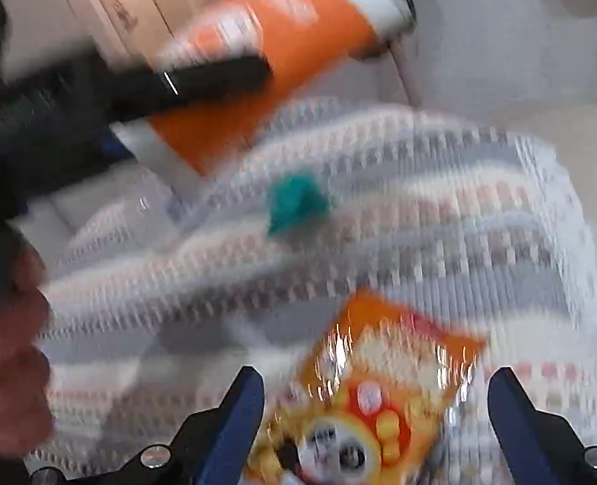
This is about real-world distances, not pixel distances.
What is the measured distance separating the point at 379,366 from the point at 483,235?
0.098m

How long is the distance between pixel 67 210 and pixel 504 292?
189.8cm

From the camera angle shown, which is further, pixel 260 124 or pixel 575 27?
pixel 575 27

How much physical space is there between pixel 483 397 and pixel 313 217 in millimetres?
179

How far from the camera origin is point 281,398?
0.193 m

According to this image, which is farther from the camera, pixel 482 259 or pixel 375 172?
pixel 375 172

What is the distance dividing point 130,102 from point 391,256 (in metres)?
0.173

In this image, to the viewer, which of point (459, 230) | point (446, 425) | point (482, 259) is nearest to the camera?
point (446, 425)

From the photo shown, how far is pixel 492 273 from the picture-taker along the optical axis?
194mm

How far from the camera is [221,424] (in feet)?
0.288

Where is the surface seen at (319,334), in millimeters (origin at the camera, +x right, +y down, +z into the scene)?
(11, 50, 219)

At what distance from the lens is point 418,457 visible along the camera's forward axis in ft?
0.471

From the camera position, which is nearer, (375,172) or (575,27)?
(375,172)

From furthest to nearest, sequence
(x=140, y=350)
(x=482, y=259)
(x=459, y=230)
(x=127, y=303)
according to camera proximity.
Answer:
(x=127, y=303), (x=140, y=350), (x=459, y=230), (x=482, y=259)

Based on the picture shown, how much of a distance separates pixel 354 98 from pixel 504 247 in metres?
1.748

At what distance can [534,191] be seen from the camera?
0.234m

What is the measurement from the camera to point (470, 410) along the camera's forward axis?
0.496 feet

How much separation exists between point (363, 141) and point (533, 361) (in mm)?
241

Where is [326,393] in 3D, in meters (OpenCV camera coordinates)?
(0.011, 0.069, 0.180)

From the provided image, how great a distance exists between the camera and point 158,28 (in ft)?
9.409

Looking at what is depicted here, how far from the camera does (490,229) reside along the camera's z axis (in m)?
0.215

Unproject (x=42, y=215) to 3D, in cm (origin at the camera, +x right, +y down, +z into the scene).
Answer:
(-115.6, -14.0, 157.5)

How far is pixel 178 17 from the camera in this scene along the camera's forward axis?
9.676 ft
